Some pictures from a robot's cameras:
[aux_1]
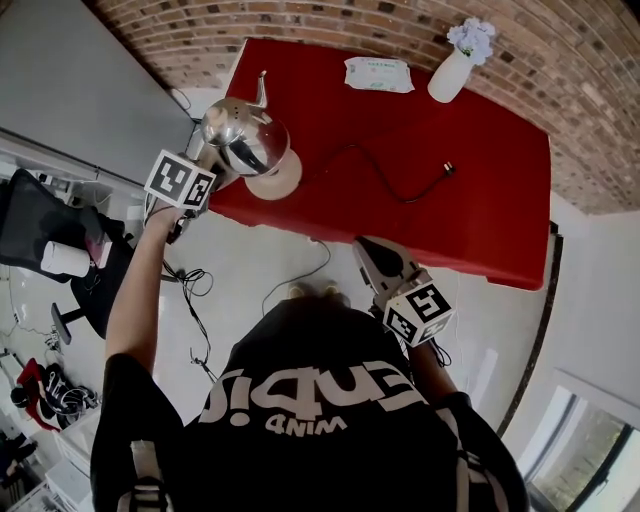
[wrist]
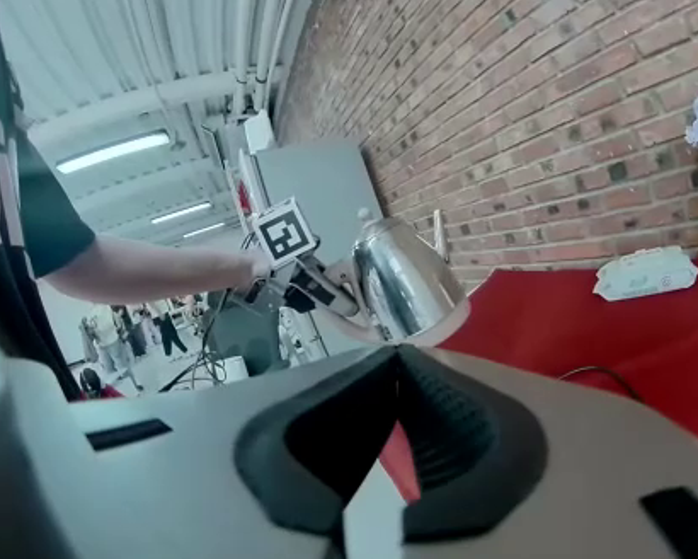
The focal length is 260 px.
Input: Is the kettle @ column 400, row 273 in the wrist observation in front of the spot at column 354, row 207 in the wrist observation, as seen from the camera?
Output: yes
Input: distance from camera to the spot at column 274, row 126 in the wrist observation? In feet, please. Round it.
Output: ~9 feet
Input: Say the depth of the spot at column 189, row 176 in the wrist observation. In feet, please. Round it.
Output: ~12 feet
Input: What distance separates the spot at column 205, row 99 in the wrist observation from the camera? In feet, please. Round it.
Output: ~8 feet
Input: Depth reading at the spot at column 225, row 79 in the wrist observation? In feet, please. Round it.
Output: ~6 feet
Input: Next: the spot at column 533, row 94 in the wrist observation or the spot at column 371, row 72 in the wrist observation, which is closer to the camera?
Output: the spot at column 533, row 94 in the wrist observation
